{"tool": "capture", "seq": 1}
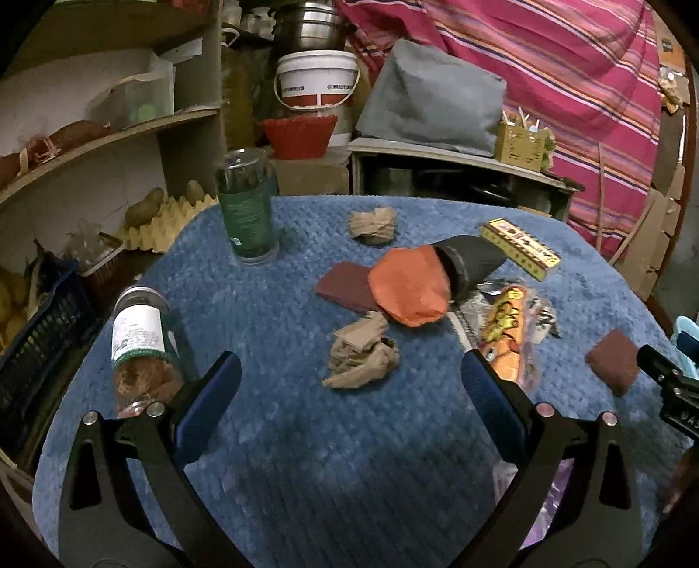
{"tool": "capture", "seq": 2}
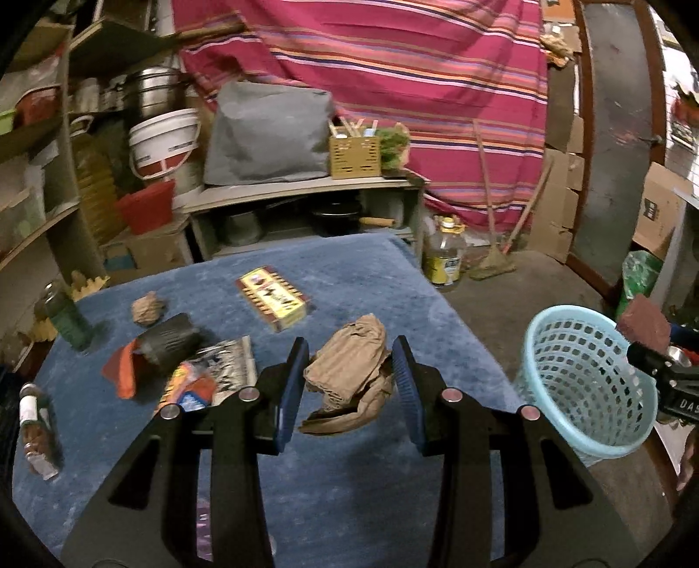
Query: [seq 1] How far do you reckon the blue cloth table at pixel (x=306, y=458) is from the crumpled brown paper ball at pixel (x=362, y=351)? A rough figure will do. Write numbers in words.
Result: Eight centimetres.
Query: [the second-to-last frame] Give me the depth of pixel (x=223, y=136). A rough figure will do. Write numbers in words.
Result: Sixty centimetres.
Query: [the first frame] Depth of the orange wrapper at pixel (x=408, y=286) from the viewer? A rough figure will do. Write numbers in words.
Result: Twenty-one centimetres.
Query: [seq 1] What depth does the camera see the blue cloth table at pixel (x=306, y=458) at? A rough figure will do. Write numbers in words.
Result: Thirteen centimetres.
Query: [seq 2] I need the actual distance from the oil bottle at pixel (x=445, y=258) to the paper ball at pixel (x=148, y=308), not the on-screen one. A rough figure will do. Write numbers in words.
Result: One hundred seven centimetres.
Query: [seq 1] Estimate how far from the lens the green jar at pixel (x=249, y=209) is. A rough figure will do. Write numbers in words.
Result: Twenty-five centimetres.
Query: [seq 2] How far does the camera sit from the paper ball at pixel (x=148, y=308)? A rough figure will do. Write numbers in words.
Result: Thirty-two centimetres.
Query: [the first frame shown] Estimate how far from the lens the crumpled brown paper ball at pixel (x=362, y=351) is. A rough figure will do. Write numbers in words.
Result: Sixteen centimetres.
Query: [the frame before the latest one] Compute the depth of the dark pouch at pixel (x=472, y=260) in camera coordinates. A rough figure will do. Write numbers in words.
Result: Twenty-two centimetres.
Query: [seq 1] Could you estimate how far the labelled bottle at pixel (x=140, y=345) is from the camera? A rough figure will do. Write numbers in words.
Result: Thirteen centimetres.
